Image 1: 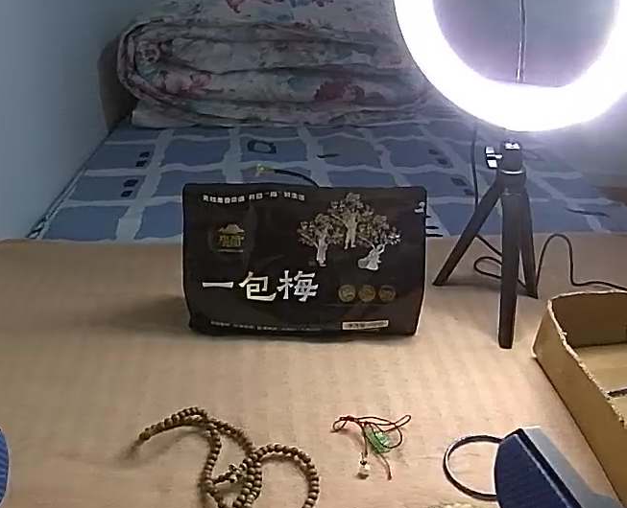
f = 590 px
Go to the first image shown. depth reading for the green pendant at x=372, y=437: 47 cm
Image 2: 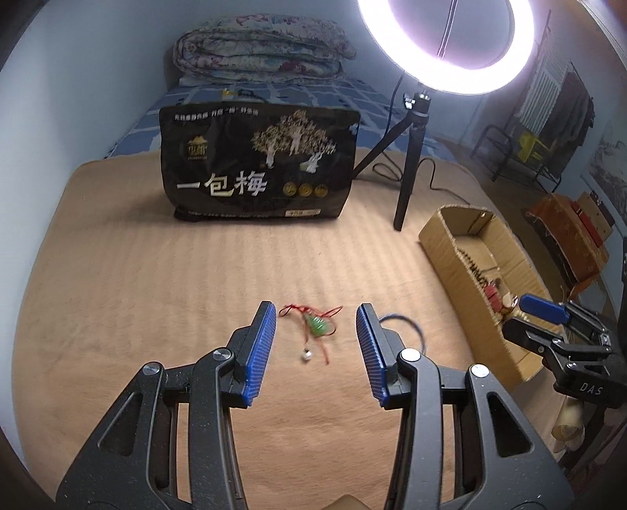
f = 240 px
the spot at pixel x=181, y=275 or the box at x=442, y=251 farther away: The box at x=442, y=251
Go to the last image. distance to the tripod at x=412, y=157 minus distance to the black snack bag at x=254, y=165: 4 cm
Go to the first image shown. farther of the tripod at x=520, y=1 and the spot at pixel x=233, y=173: The spot at pixel x=233, y=173
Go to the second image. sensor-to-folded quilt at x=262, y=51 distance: 70 cm
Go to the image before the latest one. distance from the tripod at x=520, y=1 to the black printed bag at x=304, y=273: 34 cm
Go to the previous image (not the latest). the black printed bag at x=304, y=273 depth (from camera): 58 cm
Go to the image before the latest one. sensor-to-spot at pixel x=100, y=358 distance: 53 cm
